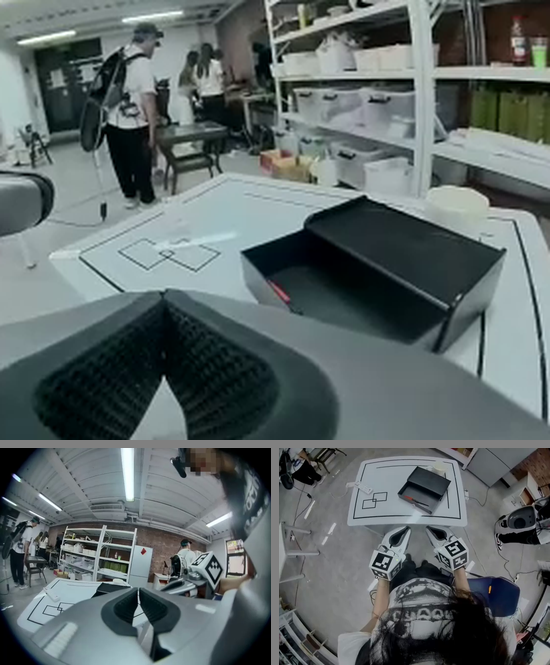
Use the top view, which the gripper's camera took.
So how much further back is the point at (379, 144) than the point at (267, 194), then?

around 1.74 meters

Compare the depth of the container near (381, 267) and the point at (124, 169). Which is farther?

the point at (124, 169)

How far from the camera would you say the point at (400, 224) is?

around 0.49 meters

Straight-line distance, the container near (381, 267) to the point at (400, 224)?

around 0.12 meters

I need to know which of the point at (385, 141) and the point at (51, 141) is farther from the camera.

the point at (51, 141)

